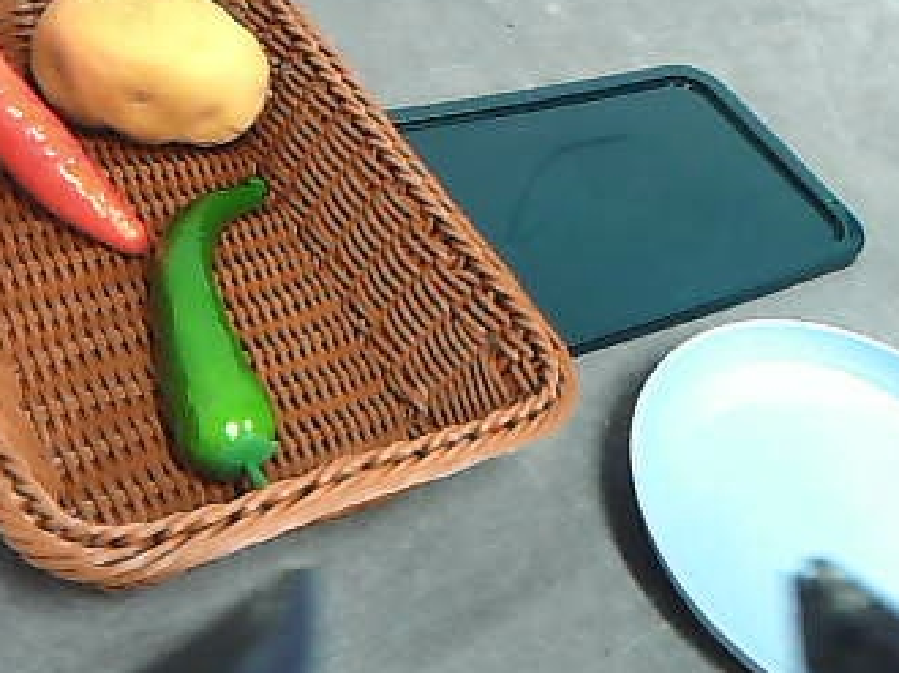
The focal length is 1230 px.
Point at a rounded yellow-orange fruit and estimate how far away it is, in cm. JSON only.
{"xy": [143, 58], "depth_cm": 48.3}
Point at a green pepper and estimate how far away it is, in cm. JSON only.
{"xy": [222, 418], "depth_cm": 39.9}
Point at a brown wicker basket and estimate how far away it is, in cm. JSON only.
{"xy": [409, 363], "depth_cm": 47.4}
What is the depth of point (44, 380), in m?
0.428
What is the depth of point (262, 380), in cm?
45.8
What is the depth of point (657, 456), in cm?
50.6
